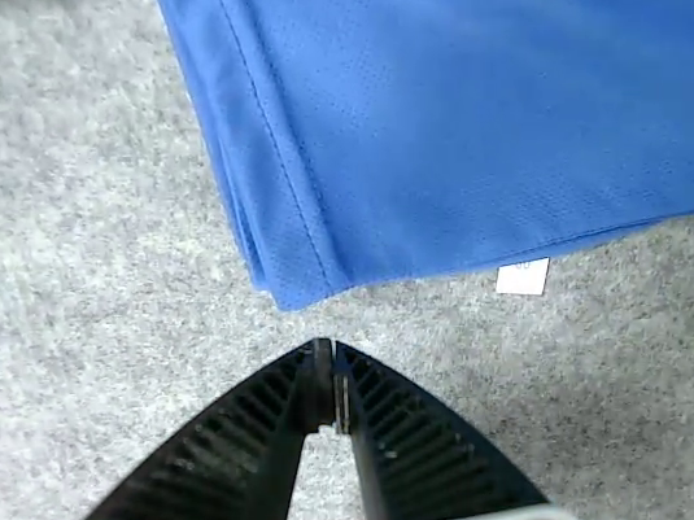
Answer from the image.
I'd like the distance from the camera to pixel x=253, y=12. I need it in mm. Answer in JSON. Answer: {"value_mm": 152}
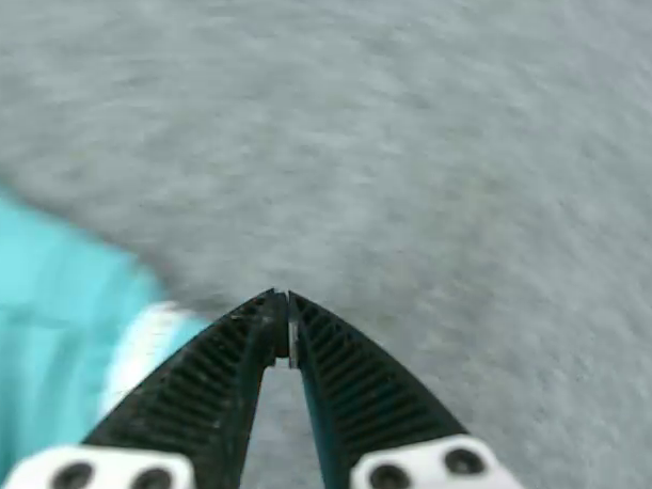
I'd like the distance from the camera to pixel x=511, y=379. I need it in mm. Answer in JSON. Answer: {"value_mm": 227}
